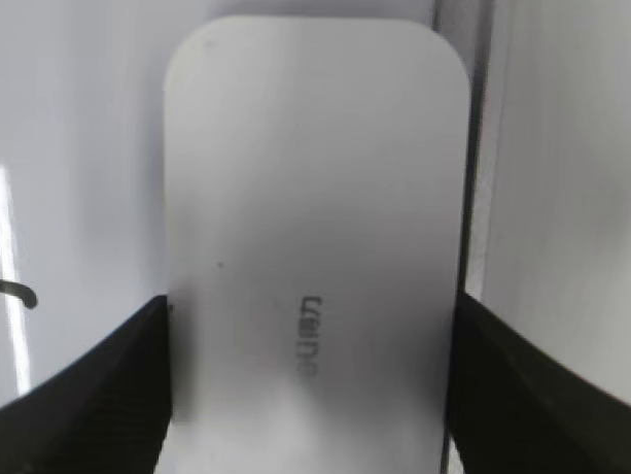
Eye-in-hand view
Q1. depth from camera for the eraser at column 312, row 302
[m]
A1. Looks like 0.109 m.

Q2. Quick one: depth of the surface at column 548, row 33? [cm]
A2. I'd say 12.8 cm.

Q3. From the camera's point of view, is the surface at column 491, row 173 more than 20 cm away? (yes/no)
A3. No.

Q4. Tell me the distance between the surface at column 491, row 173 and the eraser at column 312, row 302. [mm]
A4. I get 64 mm.

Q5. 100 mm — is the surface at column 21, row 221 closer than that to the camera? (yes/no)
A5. No.

